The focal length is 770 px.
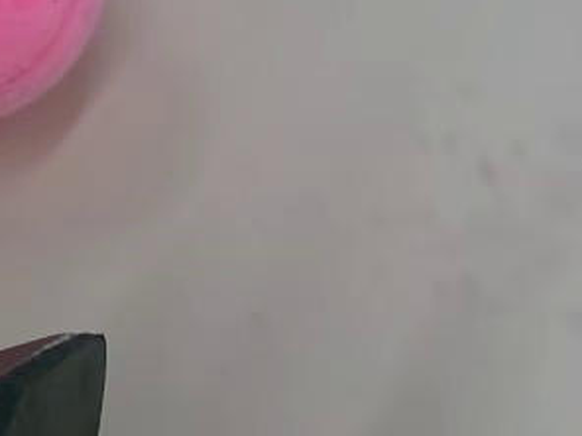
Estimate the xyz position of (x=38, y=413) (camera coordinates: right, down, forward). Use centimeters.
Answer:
(-2.4, 1.9, 7.2)

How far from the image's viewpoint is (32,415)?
0.071m

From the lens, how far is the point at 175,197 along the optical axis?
192 millimetres

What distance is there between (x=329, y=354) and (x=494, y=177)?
0.081 m

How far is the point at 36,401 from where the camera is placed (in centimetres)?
7.2

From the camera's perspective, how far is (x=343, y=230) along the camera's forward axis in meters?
0.202

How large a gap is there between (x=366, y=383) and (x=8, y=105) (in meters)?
0.105

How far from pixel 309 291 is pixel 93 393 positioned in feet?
0.324

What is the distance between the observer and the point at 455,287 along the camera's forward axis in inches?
8.03

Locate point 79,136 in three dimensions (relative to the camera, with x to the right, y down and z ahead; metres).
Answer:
(-0.053, -0.020, 0.193)

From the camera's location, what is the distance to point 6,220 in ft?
0.584

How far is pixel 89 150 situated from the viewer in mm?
192

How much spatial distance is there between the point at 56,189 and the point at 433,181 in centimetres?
10.3

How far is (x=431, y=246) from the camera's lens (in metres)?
0.208

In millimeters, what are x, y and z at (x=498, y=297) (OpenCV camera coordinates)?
(56, 22, 206)

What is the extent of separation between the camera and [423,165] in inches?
8.72
